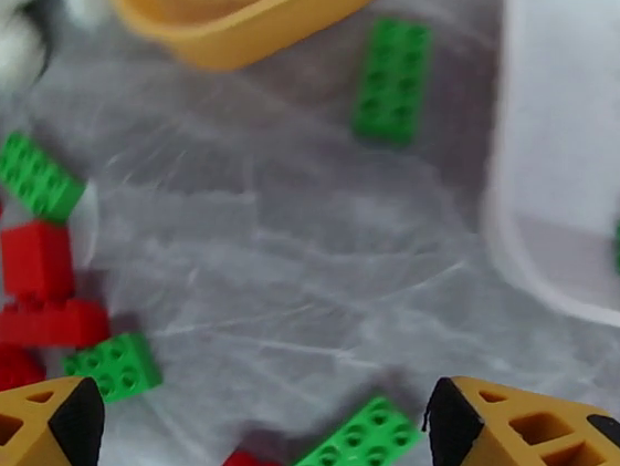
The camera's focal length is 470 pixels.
Which direction, left or right, in the camera's frame, would you tell someone to slide the gripper so it sits level with the green lego near [374, 438] side to side?
Options: left | right
-> right
Which half, bottom or top, does the green brick near [122, 366] occupy after the frame is given a three-quarter turn anticlockwise?
Options: bottom | top
-> top
Sliding the green brick near [122, 366] straight sideways in the image until it meets the green lego near [374, 438], which direction would it travel: left or right?
Options: left | right
-> right
